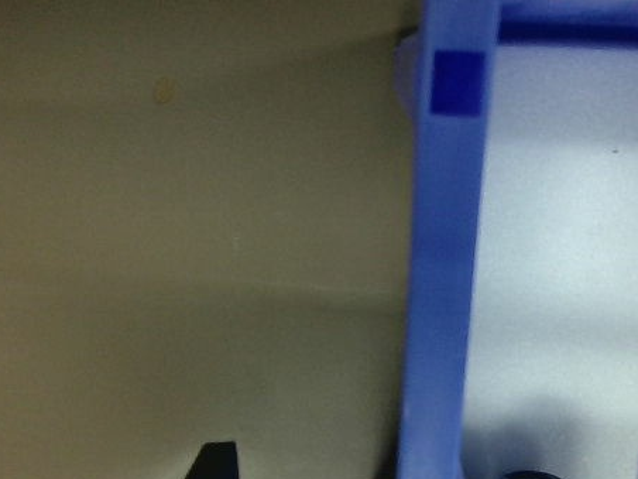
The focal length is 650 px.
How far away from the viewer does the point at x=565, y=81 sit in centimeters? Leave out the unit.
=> 21.6
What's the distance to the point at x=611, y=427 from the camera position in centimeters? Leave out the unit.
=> 23.6
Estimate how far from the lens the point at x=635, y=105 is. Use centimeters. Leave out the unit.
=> 21.5
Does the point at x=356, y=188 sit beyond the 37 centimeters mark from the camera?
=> No.
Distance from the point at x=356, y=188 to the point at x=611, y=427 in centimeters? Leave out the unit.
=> 13.1
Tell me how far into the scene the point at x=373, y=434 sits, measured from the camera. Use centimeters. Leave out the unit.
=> 26.6
